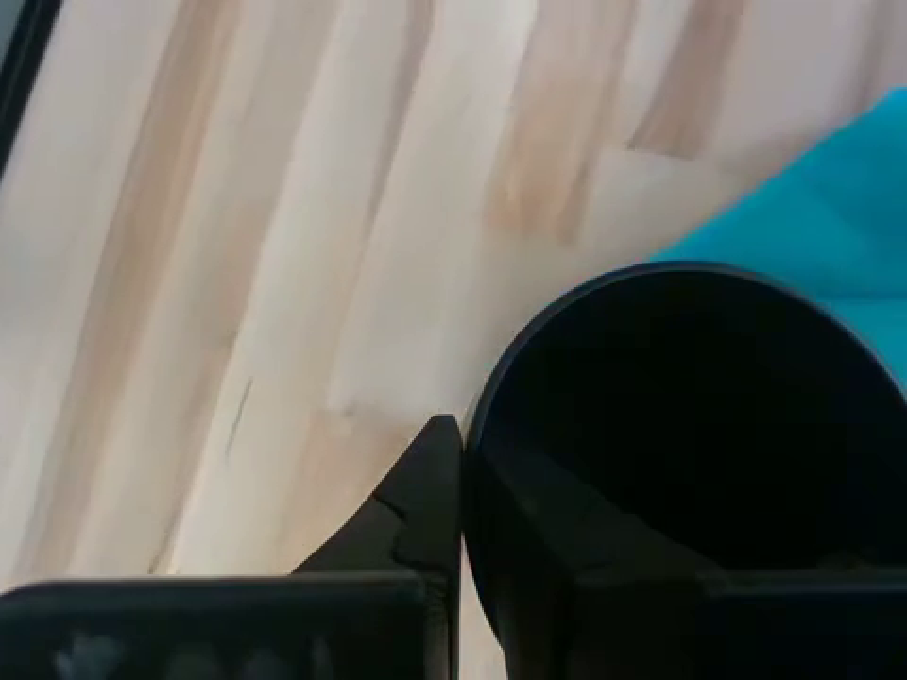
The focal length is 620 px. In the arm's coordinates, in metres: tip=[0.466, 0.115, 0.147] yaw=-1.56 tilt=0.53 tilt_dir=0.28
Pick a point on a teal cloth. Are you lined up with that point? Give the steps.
Teal cloth: pixel (887, 225)
Where the gripper would land: (502, 438)
Offset right in the image ≈ 0.150 m
Offset up in the image ≈ 0.080 m
Image right, in the arm's axes = (cos(yaw), sin(yaw)) = (cos(-1.56), sin(-1.56)) = (0.011, -1.000)
Image up, in the arm's axes = (-sin(yaw), cos(yaw)) = (1.000, 0.011)
Move = offset right × image right + offset up × image up = 0.150 × (0.011, -1.000) + 0.080 × (1.000, 0.011) = (0.082, -0.149) m
Target = tip + move = (0.466, 0.115) + (0.082, -0.149) = (0.548, -0.034) m
Distance to move = √(0.082² + (-0.149)²) = 0.170 m
Lined up (within 0.02 m)? 0.170 ≥ 0.02, so no
